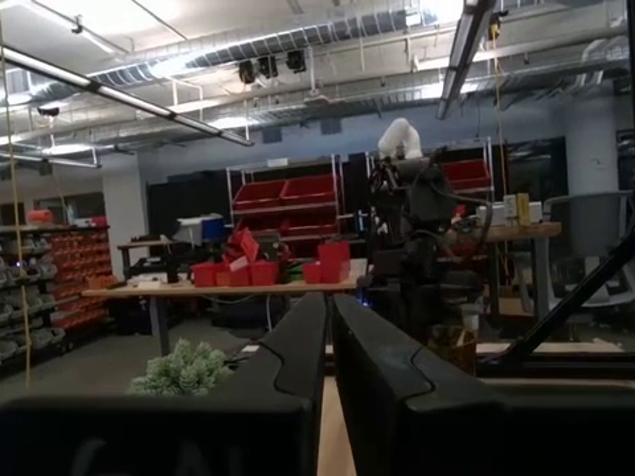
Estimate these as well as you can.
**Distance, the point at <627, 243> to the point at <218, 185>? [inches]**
192.0

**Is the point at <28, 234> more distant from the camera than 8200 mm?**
No

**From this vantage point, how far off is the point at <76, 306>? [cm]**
433.0

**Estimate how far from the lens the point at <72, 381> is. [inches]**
130.3

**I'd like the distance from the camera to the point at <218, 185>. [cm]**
522.4

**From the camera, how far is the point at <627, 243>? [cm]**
70.4

